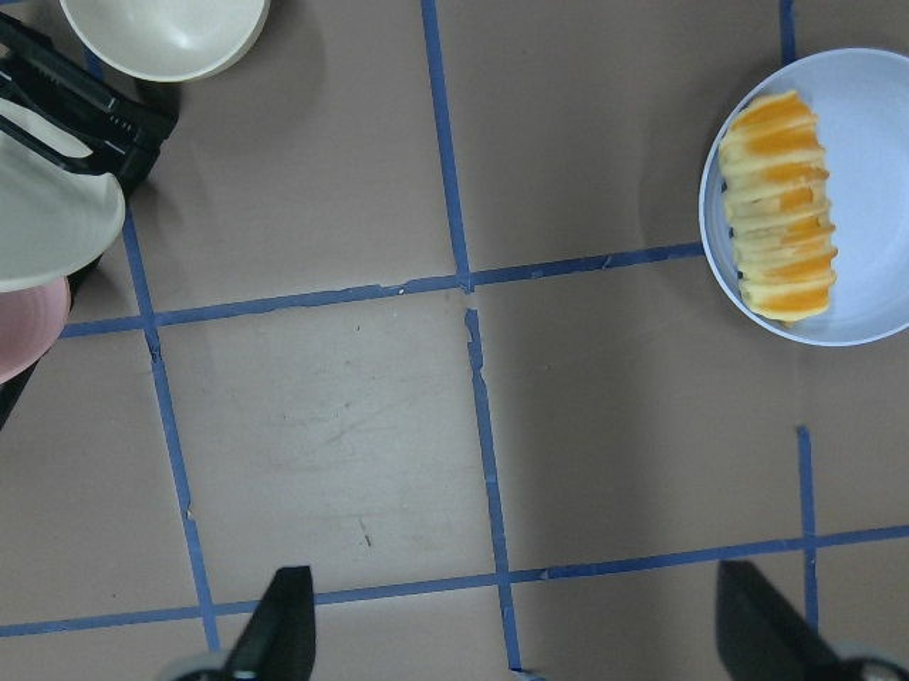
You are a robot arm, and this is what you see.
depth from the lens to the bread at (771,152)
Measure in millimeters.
419 millimeters

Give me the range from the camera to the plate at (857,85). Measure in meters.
0.450 meters

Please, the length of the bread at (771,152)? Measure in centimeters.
14.9 centimeters

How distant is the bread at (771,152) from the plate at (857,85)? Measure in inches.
3.8 inches

